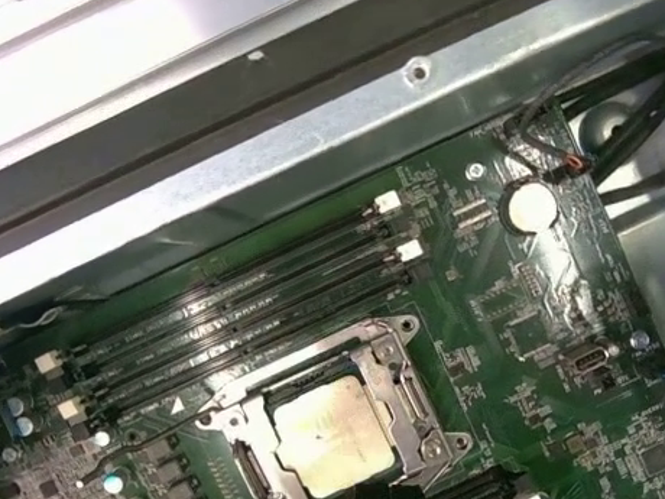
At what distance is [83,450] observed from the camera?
0.24 metres

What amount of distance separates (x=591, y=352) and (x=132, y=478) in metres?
0.20

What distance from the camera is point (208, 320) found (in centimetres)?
24.3

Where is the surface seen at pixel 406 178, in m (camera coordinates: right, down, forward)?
(0.032, -0.029, 0.243)

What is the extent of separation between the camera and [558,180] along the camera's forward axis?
0.24 m

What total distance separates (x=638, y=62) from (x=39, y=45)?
27.2 centimetres

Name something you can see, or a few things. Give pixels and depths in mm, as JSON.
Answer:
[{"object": "green motherboard", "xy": [529, 311], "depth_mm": 242}, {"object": "metal-framed socket", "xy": [399, 355], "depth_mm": 237}]

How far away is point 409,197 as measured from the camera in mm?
243

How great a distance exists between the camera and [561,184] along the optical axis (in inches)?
9.49

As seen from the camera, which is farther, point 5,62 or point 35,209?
point 5,62

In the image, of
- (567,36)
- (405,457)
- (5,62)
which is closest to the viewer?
(567,36)

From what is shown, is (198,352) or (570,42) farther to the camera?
(198,352)

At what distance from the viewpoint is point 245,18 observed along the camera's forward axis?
0.891ft

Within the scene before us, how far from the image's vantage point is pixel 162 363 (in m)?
0.24

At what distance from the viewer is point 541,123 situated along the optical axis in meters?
0.24

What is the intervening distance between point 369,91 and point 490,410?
0.19m

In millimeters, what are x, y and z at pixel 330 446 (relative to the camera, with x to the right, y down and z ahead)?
(-1, 82, 235)

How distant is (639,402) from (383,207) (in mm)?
143
